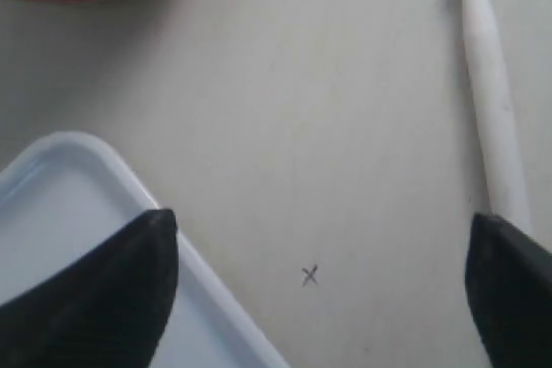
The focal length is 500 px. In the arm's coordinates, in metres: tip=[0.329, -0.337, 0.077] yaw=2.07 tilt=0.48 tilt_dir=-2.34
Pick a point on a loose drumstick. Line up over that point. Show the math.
Loose drumstick: at (494, 106)
Where the gripper would land: (361, 209)
Offset right in the image ≈ 0.057 m
Offset up in the image ≈ 0.043 m
Image right, in the arm's axes = (cos(yaw), sin(yaw)) = (cos(2.07), sin(2.07)) = (-0.479, 0.878)
Image up, in the arm's axes = (-sin(yaw), cos(yaw)) = (-0.878, -0.479)
Move = offset right * image right + offset up * image up = 0.057 * (-0.479, 0.878) + 0.043 * (-0.878, -0.479) = (-0.065, 0.029) m
Goal = tip + move = (0.329, -0.337) + (-0.065, 0.029) = (0.264, -0.308) m
Length of the move = sqrt((-0.065)^2 + 0.029^2) = 0.071 m
Lined up before the move (within 0.02 m)? 0.071 >= 0.02, so no
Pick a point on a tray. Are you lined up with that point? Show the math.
Tray: at (61, 188)
Where the gripper would land: (361, 209)
Offset right in the image ≈ -0.143 m
Offset up in the image ≈ 0.009 m
Image right, in the arm's axes = (cos(yaw), sin(yaw)) = (cos(2.07), sin(2.07)) = (-0.479, 0.878)
Image up, in the arm's axes = (-sin(yaw), cos(yaw)) = (-0.878, -0.479)
Move = offset right * image right + offset up * image up = -0.143 * (-0.479, 0.878) + 0.009 * (-0.878, -0.479) = (0.061, -0.130) m
Goal = tip + move = (0.329, -0.337) + (0.061, -0.130) = (0.390, -0.467) m
Length of the move = sqrt(0.061^2 + (-0.130)^2) = 0.144 m
Lined up (within 0.02 m)? 0.144 >= 0.02, so no
